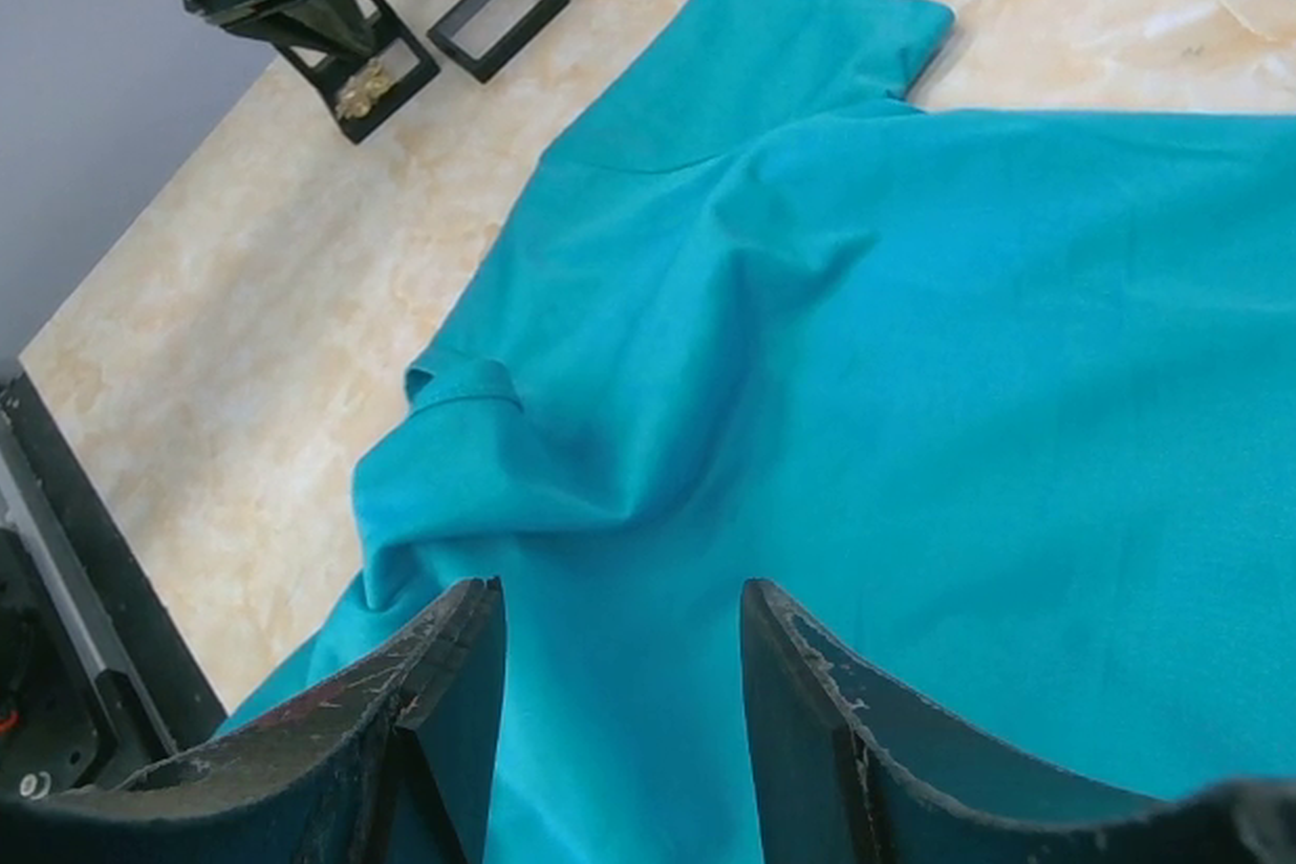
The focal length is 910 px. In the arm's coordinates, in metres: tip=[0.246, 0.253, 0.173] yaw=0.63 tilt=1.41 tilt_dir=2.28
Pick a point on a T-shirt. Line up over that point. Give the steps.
T-shirt: at (1055, 382)
Spot straight below the gripper: (842, 780)
Error right in the image ~ 0.085 m
Error up in the image ~ 0.116 m
Image right, in the arm's axes = (cos(yaw), sin(yaw)) = (cos(0.63), sin(0.63)) = (0.808, 0.589)
Image up, in the arm's axes = (-sin(yaw), cos(yaw)) = (-0.589, 0.808)
Move = error right * image right + error up * image up = 0.085 * (0.808, 0.589) + 0.116 * (-0.589, 0.808) = (0.000, 0.144) m
Goal = tip + move = (0.246, 0.253) + (0.000, 0.144) = (0.246, 0.397) m
Length of the move = sqrt(0.000**2 + 0.144**2) = 0.144 m
Lined up before moving (within 0.02 m)? 0.144 >= 0.02, so no
